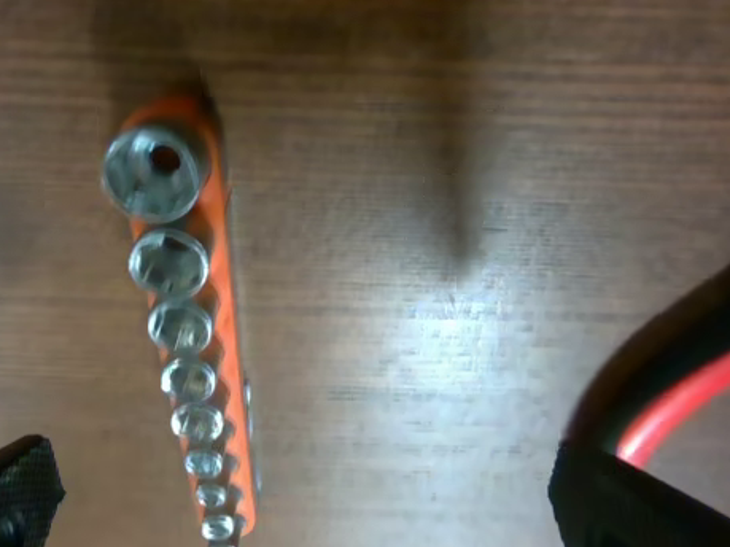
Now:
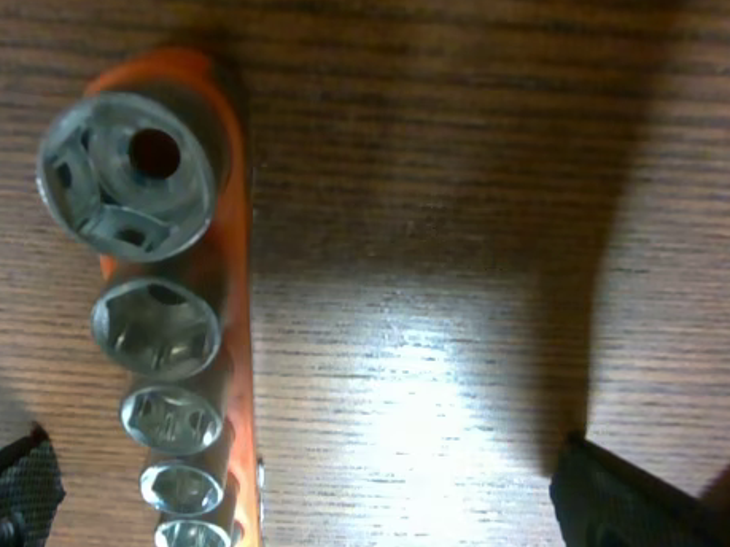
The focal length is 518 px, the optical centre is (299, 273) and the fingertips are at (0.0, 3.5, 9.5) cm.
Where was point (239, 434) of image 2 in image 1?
[227, 351]
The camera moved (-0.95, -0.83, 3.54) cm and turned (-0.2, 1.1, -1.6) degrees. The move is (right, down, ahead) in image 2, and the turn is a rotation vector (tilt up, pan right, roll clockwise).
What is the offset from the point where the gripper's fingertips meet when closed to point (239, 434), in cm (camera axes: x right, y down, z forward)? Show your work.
In image 1: (227, 351)
Lens distortion: small
With the camera's turn undone = (227, 351) rotated by (0.2, -1.1, 1.6) degrees = (215, 347)
Parallax in y = 347 − 434 = -87 px
Pixels from centre = 347 − 273 = 74 px
Depth = (focal length × move down − pixels from centre × move ahead) / parallax = (518 × (-0.83) − 74 × 3.54) / (-87) = (-429.94 − 261.96) / (-87) = -691.9 / (-87) = 8.0 cm
Right of the camera = (x − centre x) × depth / focal length = (239 − 299) × 8.0 / 518 = -0.9 cm
Down from the camera = (y − centre y) × depth / focal length = (434 − 273) × 8.0 / 518 = 2.5 cm
Offset = (right, down, depth) − fingertips = (-0.9, 2.5, 8.0) − (0.0, 3.5, 9.5) = (-0.9, -1.0, -1.5) cm
Would closing now pinch that exact spot? maybe
